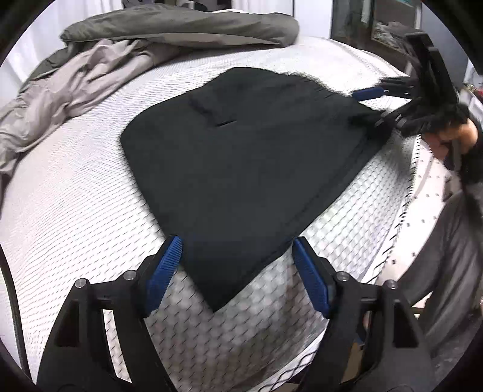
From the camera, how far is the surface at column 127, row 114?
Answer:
41cm.
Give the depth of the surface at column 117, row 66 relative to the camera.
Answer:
50cm.
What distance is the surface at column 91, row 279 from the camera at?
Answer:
15cm.
